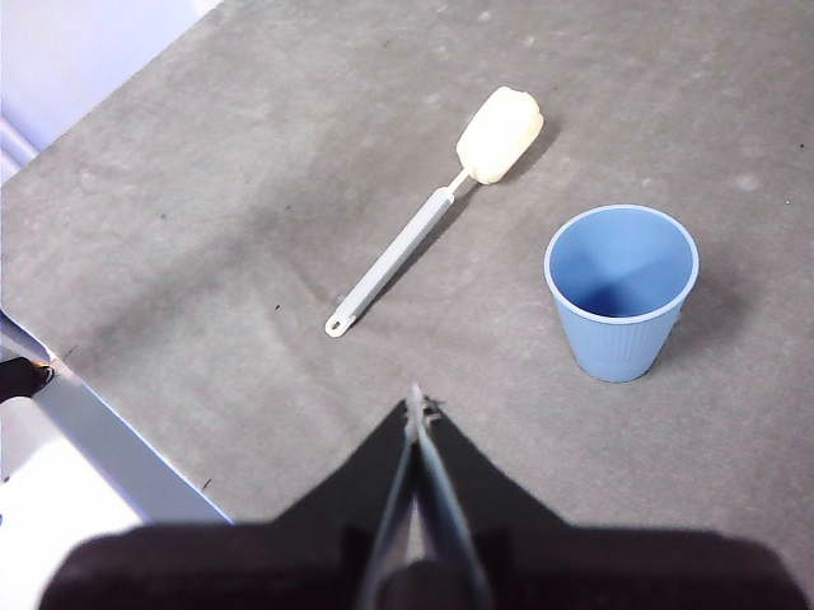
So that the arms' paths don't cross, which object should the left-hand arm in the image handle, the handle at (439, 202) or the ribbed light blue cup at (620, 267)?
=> the handle
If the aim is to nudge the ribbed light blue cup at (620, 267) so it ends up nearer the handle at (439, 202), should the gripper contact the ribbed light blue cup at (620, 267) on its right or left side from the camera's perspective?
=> right
